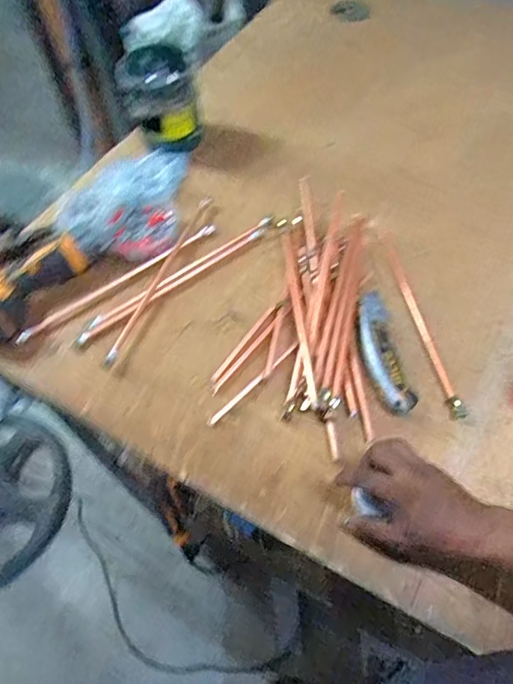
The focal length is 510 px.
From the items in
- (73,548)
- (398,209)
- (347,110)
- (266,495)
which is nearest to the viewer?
(266,495)

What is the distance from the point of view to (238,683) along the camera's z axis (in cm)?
112.2

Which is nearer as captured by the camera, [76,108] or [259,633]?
[259,633]

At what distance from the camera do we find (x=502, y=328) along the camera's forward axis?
25.50 inches

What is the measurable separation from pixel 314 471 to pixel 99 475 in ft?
3.089

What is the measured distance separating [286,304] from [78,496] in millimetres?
953

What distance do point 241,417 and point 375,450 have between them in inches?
6.33

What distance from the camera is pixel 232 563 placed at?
3.968 feet

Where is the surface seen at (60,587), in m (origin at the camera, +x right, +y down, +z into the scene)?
(-0.478, 0.601, 1.248)

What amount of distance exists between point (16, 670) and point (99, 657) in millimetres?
191

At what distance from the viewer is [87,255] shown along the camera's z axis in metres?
0.698

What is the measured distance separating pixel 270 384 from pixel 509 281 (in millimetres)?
358

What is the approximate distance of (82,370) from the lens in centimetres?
62.6

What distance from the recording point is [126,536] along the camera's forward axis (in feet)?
4.225

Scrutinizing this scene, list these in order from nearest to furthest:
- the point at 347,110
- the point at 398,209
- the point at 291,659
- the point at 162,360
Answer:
1. the point at 162,360
2. the point at 398,209
3. the point at 347,110
4. the point at 291,659

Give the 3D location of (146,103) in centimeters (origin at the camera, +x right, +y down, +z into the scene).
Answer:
(-16.8, -36.4, 78.0)

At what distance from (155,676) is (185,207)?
102.0 centimetres

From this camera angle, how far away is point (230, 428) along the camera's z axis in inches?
23.19

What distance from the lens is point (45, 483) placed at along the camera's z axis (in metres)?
1.345

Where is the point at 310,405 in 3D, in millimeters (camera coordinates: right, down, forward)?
(62, 72, 582)

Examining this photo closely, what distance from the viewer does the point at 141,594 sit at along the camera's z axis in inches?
47.81

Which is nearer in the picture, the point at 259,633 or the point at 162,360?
the point at 162,360

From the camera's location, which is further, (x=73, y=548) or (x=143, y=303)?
(x=73, y=548)
